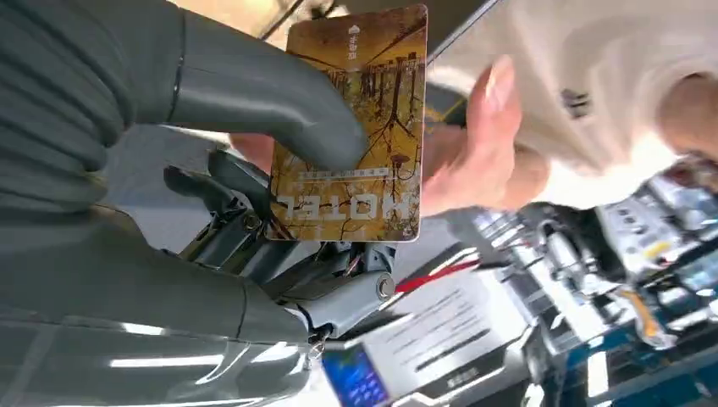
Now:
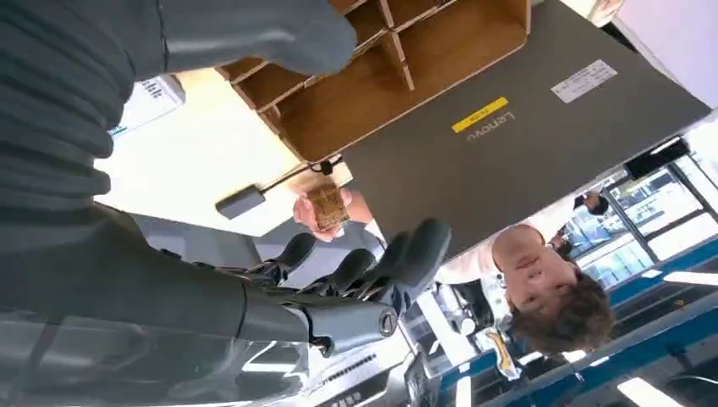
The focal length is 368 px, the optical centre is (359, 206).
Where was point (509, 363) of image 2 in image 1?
[654, 328]
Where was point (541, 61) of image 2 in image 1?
out of view
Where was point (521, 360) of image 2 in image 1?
[673, 325]
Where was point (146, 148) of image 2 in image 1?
out of view
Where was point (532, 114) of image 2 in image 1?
out of view
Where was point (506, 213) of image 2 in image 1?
out of view
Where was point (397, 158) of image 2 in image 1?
out of view
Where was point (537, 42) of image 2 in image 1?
out of view
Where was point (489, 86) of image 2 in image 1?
out of view
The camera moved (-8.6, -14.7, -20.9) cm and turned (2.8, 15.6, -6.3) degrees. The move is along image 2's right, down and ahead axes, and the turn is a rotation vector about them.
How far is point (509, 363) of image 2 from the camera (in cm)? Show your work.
Same point in image 1: (654, 328)
Lens distortion: small
Without the rotation = (654, 328) rotated by (-2.8, -15.6, 6.3) degrees = (507, 351)
Disparity in y = 351 − 363 = -12 px
Pixels from centre = 351 − 206 = 145 px
Depth = (focal length × move down − pixels from centre × move ahead) / disparity = (368 × (-14.7) − 145 × (-20.9)) / (-12) = (-5409.6 − (-3030.5)) / (-12) = -2379.1 / (-12) = 198.3 cm
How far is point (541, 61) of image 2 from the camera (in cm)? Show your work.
Same point in image 1: out of view, so can't triangulate
Depth by eye ≈ 46.2 cm
